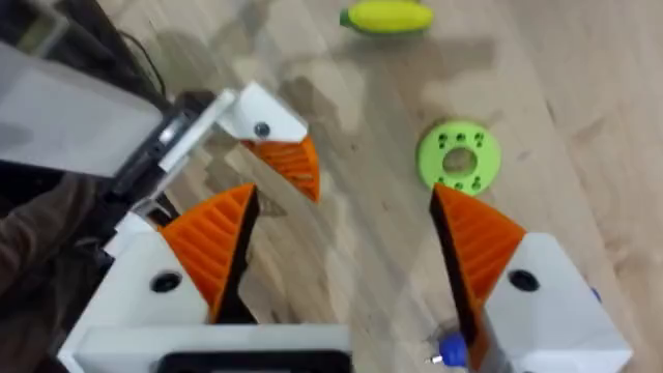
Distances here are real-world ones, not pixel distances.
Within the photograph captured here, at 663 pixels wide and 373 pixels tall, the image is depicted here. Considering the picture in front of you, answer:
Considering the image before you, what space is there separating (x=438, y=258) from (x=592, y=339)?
39.8 centimetres

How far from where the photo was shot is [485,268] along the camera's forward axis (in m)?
0.123

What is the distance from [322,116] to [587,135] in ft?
0.975

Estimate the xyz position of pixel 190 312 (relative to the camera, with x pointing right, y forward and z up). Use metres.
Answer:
(-0.041, 0.105, -0.037)

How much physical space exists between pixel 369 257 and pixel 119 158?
0.327 m

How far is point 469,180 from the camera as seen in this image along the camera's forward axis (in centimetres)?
42.7

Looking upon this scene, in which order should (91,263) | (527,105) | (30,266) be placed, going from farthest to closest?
(91,263) > (30,266) > (527,105)

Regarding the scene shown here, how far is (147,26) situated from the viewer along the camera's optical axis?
1.376 ft

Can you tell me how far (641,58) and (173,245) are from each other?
48.1 cm

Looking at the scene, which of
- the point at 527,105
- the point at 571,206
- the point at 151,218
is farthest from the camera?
the point at 571,206

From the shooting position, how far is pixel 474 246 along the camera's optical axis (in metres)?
0.133

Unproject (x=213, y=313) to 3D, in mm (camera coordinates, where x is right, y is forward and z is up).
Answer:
(-35, 110, -38)

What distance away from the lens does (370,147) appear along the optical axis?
444mm

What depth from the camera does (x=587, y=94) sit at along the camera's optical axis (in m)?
0.408

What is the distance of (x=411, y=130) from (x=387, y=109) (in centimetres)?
3.6

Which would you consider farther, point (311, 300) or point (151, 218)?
point (311, 300)

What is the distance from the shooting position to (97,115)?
214 millimetres

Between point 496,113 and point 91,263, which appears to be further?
point 91,263

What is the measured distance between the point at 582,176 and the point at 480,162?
5.02 inches

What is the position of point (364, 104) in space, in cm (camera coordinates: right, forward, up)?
(3.2, 42.8, 8.7)

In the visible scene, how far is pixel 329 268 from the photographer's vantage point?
502mm

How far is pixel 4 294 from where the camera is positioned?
41.04 inches

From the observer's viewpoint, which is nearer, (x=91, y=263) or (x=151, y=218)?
(x=151, y=218)
